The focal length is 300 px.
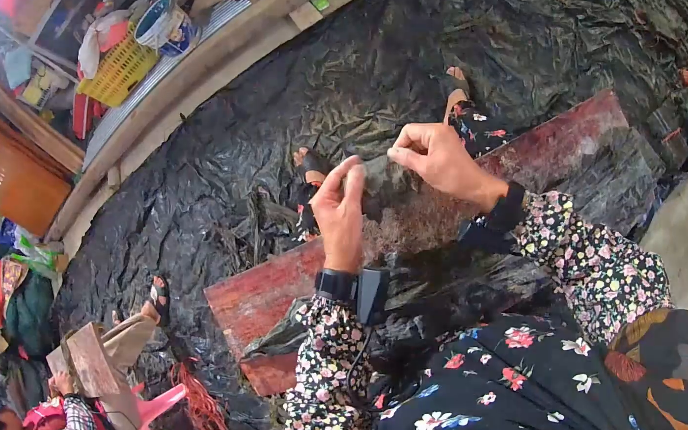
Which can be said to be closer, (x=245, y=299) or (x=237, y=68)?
(x=245, y=299)

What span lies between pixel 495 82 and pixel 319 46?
2.265 ft

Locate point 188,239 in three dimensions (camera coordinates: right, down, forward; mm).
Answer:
(-636, 107, 1121)

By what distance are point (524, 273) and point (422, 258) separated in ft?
0.57

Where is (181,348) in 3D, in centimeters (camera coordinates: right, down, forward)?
(-67.8, 57.0, 104.4)

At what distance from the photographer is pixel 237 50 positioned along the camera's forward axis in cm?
114.8

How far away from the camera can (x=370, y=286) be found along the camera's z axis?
13.62 inches

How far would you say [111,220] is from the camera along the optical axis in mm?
1334

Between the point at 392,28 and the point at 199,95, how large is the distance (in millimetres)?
897

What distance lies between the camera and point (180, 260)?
1.11 m

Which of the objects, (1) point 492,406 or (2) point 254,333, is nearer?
(1) point 492,406

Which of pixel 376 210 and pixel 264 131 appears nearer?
pixel 376 210

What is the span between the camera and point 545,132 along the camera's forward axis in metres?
0.42

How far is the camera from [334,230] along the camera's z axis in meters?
0.37

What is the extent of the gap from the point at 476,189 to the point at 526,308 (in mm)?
291

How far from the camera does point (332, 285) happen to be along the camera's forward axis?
0.37m

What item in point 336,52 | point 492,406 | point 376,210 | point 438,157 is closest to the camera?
point 492,406

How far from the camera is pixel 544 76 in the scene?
784 millimetres

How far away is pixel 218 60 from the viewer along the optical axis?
1.17 m

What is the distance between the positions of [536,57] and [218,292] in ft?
3.89

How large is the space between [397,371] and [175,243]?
1.05 meters

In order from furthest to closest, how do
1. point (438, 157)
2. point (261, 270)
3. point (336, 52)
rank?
point (336, 52) > point (261, 270) > point (438, 157)

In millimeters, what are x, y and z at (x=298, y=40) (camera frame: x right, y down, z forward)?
(-195, -732, 1107)
